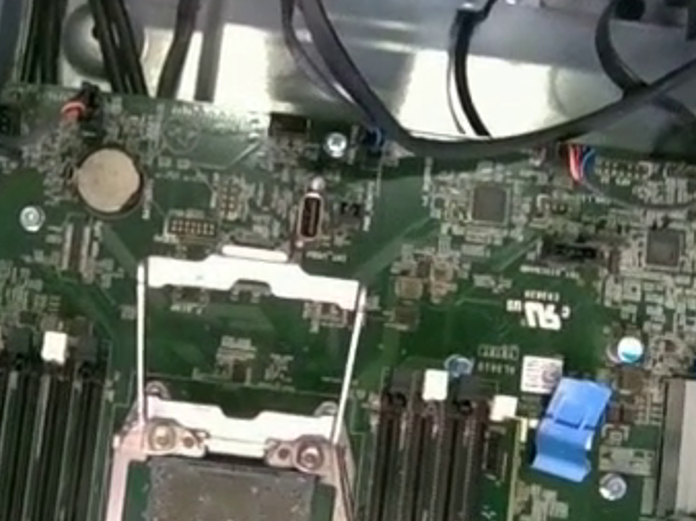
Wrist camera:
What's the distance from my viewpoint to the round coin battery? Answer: 259 mm.
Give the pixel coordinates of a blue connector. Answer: x=575, y=423
